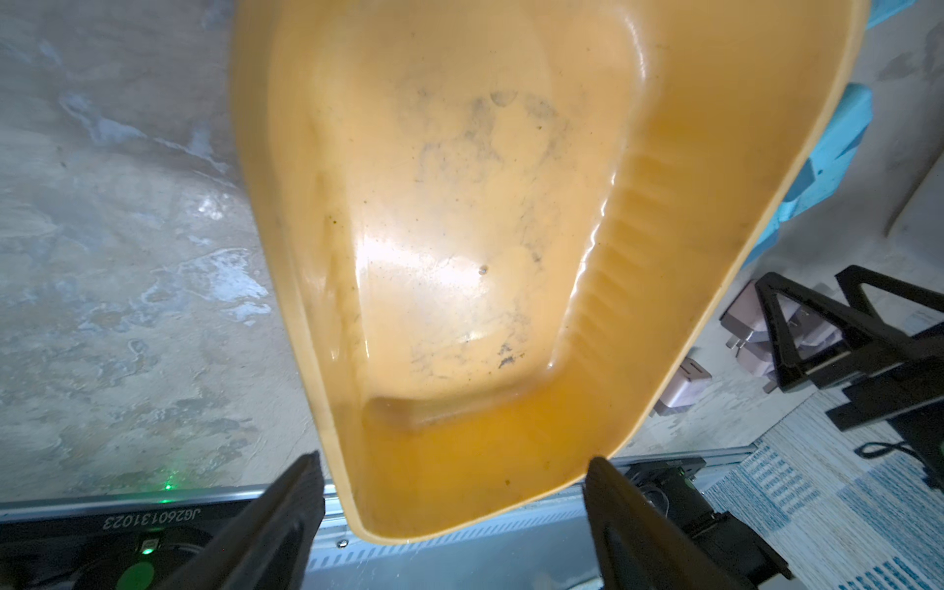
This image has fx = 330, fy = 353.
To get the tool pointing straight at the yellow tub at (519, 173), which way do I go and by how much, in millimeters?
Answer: right 26 millimeters, then up 64 millimeters
